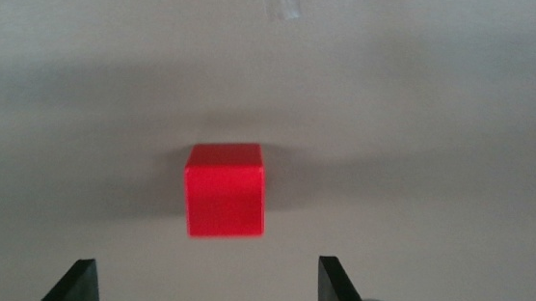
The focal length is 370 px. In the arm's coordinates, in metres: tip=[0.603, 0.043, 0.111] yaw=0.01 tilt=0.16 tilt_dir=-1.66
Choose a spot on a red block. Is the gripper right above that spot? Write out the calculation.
Red block: at (225, 173)
Going straight down, the gripper lands at: (218, 193)
Error right in the picture ≈ 0.004 m
Error up in the picture ≈ 0.014 m
Picture right, in the arm's axes = (cos(yaw), sin(yaw)) = (cos(0.01), sin(0.01)) = (1.000, 0.010)
Picture up, in the arm's axes = (-sin(yaw), cos(yaw)) = (-0.010, 1.000)
Move = error right × picture right + error up × picture up = 0.004 × (1.000, 0.010) + 0.014 × (-0.010, 1.000) = (0.004, 0.014) m
Target = tip + move = (0.603, 0.043) + (0.004, 0.014) = (0.607, 0.057) m
Length of the move = √(0.004² + 0.014²) = 0.015 m
Lined up (within 0.02 m)? 0.015 < 0.02, so yes
